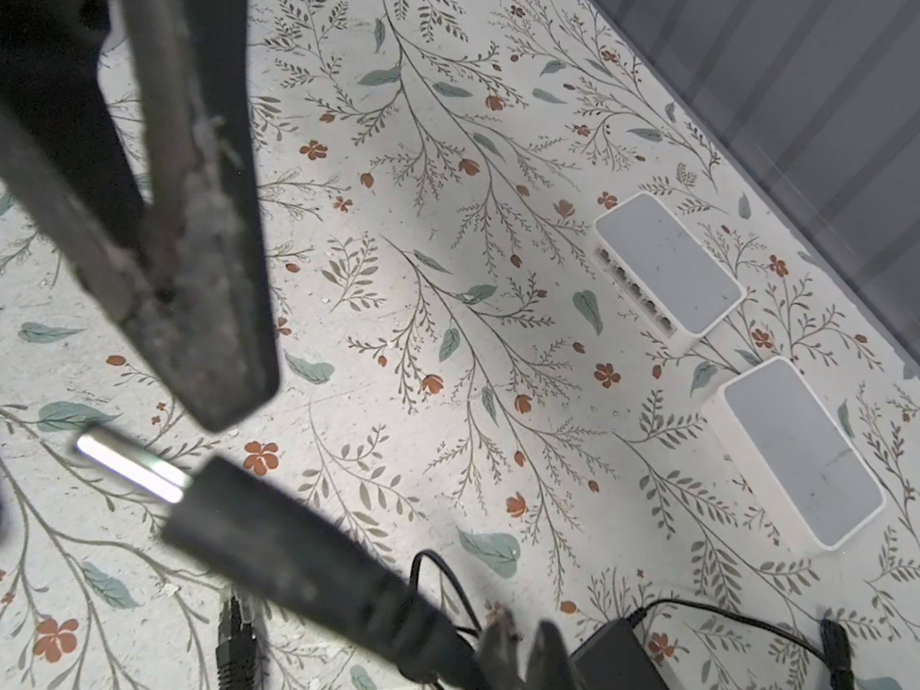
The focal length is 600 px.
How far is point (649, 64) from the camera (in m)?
0.57
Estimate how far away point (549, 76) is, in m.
0.52
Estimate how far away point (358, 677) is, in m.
0.26
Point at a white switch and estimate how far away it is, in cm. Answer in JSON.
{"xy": [668, 265], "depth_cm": 41.2}
